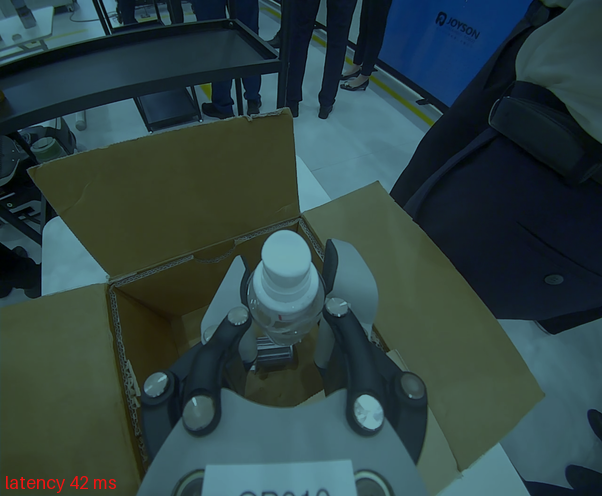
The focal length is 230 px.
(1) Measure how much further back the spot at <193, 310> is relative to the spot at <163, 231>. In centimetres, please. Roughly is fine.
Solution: 13cm.
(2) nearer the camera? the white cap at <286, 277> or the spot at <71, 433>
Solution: The white cap at <286, 277>.
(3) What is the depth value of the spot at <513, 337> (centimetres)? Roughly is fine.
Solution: 101cm.
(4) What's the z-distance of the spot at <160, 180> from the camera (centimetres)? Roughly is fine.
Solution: 19cm.
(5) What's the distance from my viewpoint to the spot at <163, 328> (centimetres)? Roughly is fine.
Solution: 30cm.
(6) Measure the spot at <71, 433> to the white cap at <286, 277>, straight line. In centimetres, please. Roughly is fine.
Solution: 22cm.
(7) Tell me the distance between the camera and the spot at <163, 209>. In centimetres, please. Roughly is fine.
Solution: 21cm.
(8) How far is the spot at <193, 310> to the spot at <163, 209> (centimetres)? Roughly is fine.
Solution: 20cm.
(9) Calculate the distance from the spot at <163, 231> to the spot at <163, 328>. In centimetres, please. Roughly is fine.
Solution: 16cm.
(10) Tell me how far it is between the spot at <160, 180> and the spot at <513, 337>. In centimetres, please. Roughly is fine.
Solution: 150cm.
